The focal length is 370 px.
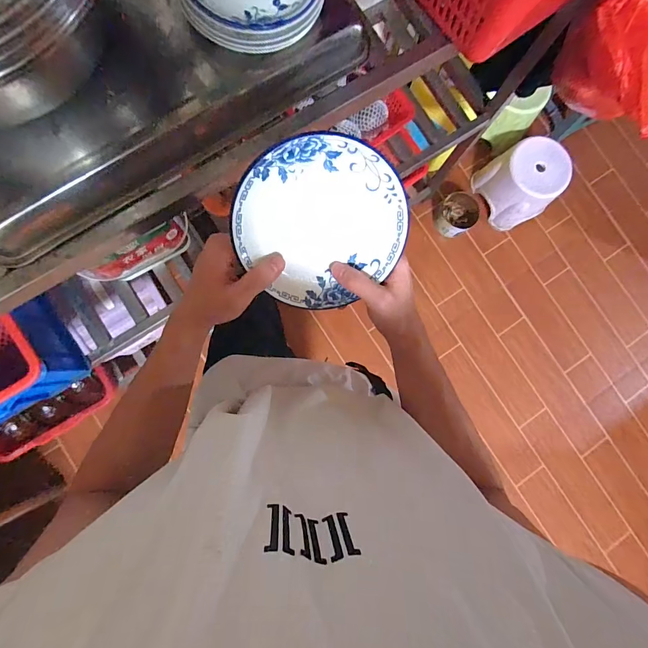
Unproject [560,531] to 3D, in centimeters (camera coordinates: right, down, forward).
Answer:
(89.5, 78.2, 139.9)

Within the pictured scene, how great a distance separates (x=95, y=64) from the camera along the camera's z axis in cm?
42.2

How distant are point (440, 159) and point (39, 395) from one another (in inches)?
54.58

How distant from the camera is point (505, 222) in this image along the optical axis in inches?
57.70

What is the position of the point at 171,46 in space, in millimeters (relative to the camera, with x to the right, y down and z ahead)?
(-179, -327, 437)

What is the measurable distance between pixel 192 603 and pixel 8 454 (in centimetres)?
122.8

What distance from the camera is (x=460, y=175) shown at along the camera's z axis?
1442mm

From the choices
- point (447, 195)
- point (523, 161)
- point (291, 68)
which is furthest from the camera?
point (447, 195)

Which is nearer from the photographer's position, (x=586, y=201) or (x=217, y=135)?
(x=217, y=135)

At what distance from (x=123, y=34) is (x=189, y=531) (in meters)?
0.515

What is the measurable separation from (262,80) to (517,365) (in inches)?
54.50

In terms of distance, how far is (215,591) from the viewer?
17.8 centimetres

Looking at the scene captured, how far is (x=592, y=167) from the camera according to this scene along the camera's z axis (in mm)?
1545

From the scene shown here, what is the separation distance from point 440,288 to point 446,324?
14.7 cm

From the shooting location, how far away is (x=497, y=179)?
1393 mm

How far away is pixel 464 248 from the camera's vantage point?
4.978 feet

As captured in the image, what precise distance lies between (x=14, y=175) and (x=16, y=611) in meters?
0.452

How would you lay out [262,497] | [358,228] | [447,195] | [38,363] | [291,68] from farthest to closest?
[447,195] > [38,363] > [291,68] > [358,228] > [262,497]

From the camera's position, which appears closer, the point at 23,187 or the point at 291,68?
the point at 23,187

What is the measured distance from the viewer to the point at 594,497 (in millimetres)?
1411

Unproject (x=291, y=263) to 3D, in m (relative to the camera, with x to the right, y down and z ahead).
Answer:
(-0.033, -0.060, 0.368)

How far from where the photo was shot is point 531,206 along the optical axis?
4.455ft

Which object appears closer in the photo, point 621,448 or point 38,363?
point 38,363
